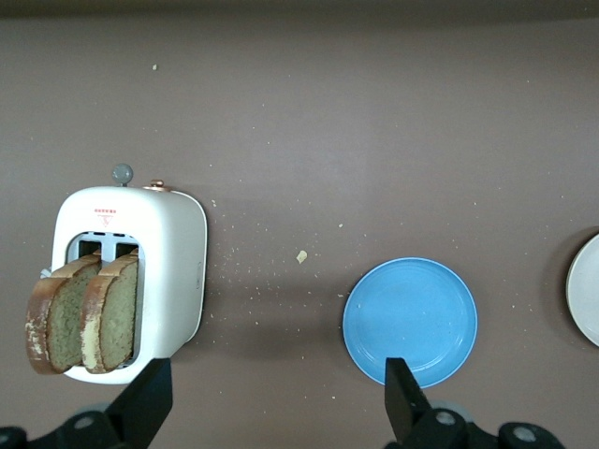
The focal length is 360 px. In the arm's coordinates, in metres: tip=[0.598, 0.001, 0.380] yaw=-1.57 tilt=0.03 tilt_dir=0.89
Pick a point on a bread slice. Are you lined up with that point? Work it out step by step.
Bread slice: at (52, 337)
Spot straight below the gripper: (303, 252)
Error right in the picture ≈ -0.227 m
Error up in the picture ≈ -0.046 m
Picture right, in the arm's axes = (cos(yaw), sin(yaw)) = (cos(-1.57), sin(-1.57)) = (0.001, -1.000)
Picture up, in the arm's axes = (-sin(yaw), cos(yaw)) = (1.000, 0.001)
Move = error right * picture right + error up * picture up = -0.227 * (0.001, -1.000) + (-0.046) * (1.000, 0.001) = (-0.046, 0.227) m
Goal = tip + move = (0.598, 0.001) + (-0.046, 0.227) = (0.552, 0.228) m
Length of the move = sqrt((-0.046)^2 + 0.227^2) = 0.232 m
Lined up (within 0.02 m)? 0.232 >= 0.02, so no
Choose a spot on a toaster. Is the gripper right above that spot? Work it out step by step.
Toaster: at (159, 220)
Spot straight below the gripper: (303, 252)
Error right in the picture ≈ -0.151 m
Error up in the picture ≈ 0.059 m
Picture right, in the arm's axes = (cos(yaw), sin(yaw)) = (cos(-1.57), sin(-1.57)) = (0.001, -1.000)
Picture up, in the arm's axes = (-sin(yaw), cos(yaw)) = (1.000, 0.001)
Move = error right * picture right + error up * picture up = -0.151 * (0.001, -1.000) + 0.059 * (1.000, 0.001) = (0.059, 0.151) m
Goal = tip + move = (0.598, 0.001) + (0.059, 0.151) = (0.657, 0.152) m
Length of the move = sqrt(0.059^2 + 0.151^2) = 0.162 m
Lined up (within 0.02 m)? 0.162 >= 0.02, so no
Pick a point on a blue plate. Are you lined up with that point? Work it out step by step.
Blue plate: at (410, 311)
Spot straight below the gripper: (303, 252)
Error right in the picture ≈ 0.161 m
Error up in the picture ≈ -0.090 m
Picture right, in the arm's axes = (cos(yaw), sin(yaw)) = (cos(-1.57), sin(-1.57)) = (0.001, -1.000)
Picture up, in the arm's axes = (-sin(yaw), cos(yaw)) = (1.000, 0.001)
Move = error right * picture right + error up * picture up = 0.161 * (0.001, -1.000) + (-0.090) * (1.000, 0.001) = (-0.090, -0.161) m
Goal = tip + move = (0.598, 0.001) + (-0.090, -0.161) = (0.508, -0.160) m
Length of the move = sqrt((-0.090)^2 + (-0.161)^2) = 0.184 m
Lined up (within 0.02 m)? 0.184 >= 0.02, so no
